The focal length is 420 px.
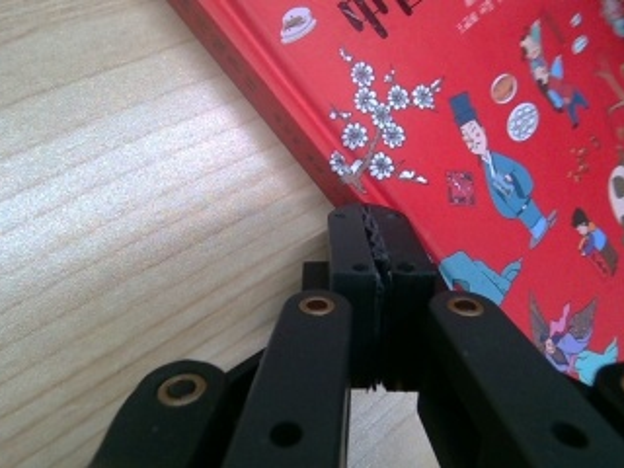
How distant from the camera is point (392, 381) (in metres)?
0.075

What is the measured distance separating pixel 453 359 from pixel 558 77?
121 millimetres

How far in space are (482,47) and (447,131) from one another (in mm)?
35

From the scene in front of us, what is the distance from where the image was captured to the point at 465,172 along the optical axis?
107 mm

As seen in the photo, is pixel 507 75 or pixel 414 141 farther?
pixel 507 75

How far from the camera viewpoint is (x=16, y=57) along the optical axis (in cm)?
8.8

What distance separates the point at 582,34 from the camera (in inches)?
5.89

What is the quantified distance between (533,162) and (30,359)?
0.435 ft

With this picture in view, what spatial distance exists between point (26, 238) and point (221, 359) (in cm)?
4.6

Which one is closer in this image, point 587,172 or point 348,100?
point 348,100

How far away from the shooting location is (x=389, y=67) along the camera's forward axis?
0.338 ft

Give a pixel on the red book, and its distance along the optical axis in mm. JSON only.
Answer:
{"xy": [533, 125], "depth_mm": 126}

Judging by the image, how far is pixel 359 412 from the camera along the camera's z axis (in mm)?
106

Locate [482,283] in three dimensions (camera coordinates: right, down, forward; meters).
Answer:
(0.042, 0.012, 0.103)

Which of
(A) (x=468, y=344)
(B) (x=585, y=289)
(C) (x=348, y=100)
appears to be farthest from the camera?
(B) (x=585, y=289)

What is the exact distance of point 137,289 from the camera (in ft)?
0.294

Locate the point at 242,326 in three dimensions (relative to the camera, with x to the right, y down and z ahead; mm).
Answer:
(-16, 21, 98)

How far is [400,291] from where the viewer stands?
0.235ft
